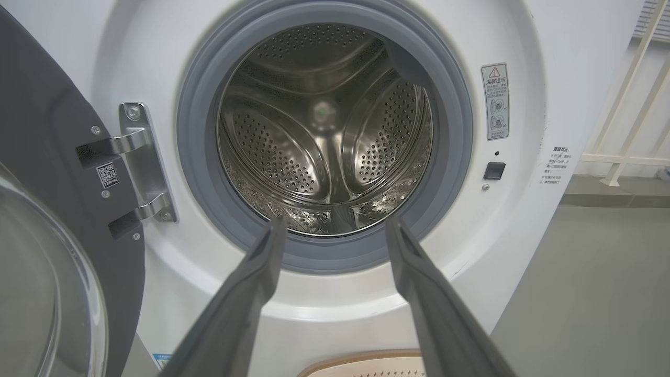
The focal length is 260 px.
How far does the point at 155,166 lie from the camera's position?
0.925ft

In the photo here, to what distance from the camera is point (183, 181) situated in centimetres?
29.9

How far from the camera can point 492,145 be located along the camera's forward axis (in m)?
0.300

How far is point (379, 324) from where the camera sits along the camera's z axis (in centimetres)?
39.9

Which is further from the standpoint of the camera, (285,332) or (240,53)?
(285,332)

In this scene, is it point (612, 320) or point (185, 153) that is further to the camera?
point (612, 320)

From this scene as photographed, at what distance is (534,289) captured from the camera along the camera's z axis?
745mm

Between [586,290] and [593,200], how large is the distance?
2.427 ft

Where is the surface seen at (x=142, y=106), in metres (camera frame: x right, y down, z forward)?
(-0.196, -0.078, 0.253)

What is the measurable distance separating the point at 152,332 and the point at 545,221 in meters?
0.603

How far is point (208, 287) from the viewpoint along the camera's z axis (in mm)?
356

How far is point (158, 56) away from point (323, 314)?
15.40 inches

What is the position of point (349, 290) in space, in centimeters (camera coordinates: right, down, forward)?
(2.2, 16.6, 39.2)

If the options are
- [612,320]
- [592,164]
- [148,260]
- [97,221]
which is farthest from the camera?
[592,164]

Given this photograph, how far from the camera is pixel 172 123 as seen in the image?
267 millimetres

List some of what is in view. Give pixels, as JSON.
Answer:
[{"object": "drum", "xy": [324, 136]}]

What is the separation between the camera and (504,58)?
255 millimetres

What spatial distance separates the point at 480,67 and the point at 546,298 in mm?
792
